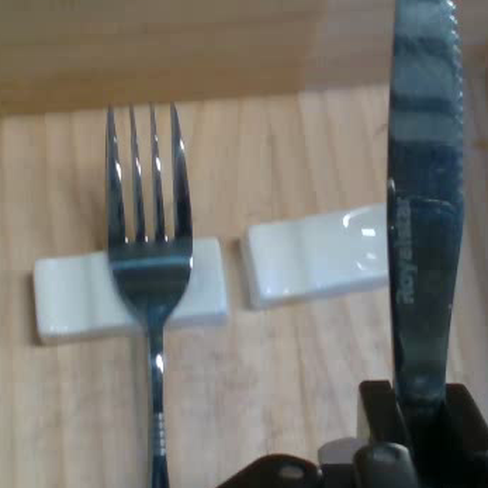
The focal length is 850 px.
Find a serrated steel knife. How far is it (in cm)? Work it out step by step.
Pixel: (424, 211)
Opposite edges: (387, 196), (461, 196)
Size in the image = 461 - 387 = 74 px
True size: about 1.4 cm
Depth = focal length * true size / size in the image = 850 * 1.4 / 74 = 16.1 cm
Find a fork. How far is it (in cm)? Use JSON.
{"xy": [152, 270], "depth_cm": 32.9}
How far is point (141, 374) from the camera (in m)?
0.339
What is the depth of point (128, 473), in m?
0.329
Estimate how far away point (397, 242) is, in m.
0.163
